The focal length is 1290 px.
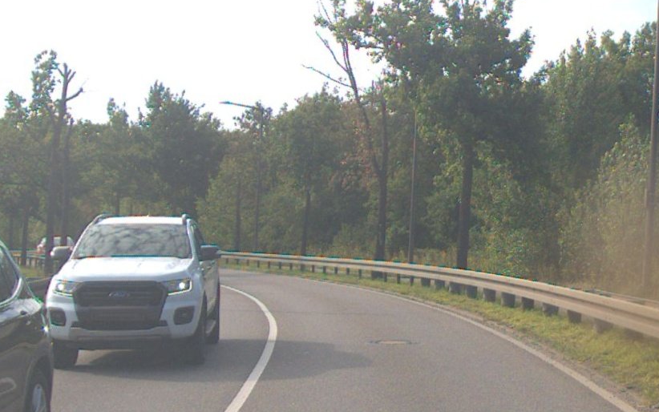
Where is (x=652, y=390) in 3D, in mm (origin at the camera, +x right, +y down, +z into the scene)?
(3009, 1646, 11827)

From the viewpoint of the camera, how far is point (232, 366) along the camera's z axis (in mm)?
16143

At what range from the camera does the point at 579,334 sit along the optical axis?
1791 cm

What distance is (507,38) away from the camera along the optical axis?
1396 inches

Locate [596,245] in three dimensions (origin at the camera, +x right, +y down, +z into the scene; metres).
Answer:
(8.54, 1.21, 40.86)

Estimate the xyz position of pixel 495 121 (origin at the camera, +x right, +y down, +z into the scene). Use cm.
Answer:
(420, -205, 3281)

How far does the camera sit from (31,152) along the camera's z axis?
53705 mm

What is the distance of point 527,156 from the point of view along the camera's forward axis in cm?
3257

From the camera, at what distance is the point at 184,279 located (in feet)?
52.9

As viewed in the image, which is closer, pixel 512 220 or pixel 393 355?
pixel 393 355

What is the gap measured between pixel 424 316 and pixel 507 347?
7.65 metres

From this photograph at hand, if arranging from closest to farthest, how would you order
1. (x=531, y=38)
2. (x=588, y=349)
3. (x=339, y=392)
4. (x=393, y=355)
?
(x=339, y=392) < (x=588, y=349) < (x=393, y=355) < (x=531, y=38)

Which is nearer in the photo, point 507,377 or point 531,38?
point 507,377

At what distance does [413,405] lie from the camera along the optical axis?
39.3ft

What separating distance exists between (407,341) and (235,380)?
16.5ft

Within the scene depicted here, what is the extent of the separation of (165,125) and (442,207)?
18242 millimetres

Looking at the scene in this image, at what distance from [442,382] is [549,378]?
45.5 inches

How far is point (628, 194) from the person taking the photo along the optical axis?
44.8 meters

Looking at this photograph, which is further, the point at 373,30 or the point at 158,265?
the point at 373,30

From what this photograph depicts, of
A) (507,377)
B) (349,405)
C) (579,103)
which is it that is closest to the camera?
(349,405)

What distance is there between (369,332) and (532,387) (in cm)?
811

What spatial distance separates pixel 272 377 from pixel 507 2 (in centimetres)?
1996

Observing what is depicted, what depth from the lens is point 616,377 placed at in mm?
13457
